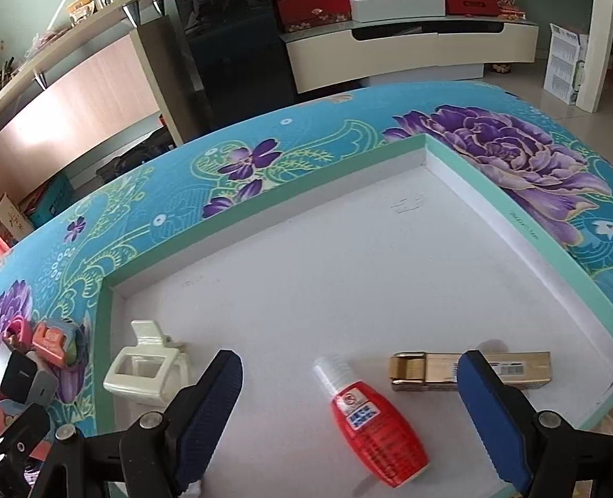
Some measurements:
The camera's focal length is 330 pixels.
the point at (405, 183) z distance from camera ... 24.7 cm
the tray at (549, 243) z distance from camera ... 15.1 cm
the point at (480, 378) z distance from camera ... 8.3 cm
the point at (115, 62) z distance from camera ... 99.9 cm
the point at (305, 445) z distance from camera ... 14.2 cm
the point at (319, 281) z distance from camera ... 20.6 cm
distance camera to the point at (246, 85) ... 110.8 cm
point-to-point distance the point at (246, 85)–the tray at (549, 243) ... 120.3 cm
